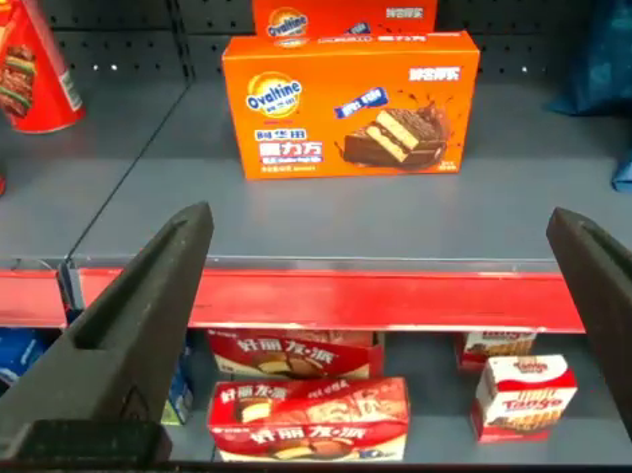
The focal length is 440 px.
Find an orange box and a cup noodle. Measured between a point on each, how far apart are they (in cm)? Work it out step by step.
Orange box: at (349, 103), depth ~ 33.5 cm
Cup noodle: at (529, 386), depth ~ 53.4 cm
Offset in the image plane ~ 35.8 cm
Depth offset = 53.4 - 33.5 = 19.9 cm
Straight-line distance = sqrt(offset in the image plane**2 + depth offset**2) = sqrt(35.8**2 + 19.9**2) = 41.0 cm
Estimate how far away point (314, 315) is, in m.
0.304
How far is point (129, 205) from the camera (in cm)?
34.0
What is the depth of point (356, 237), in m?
0.310
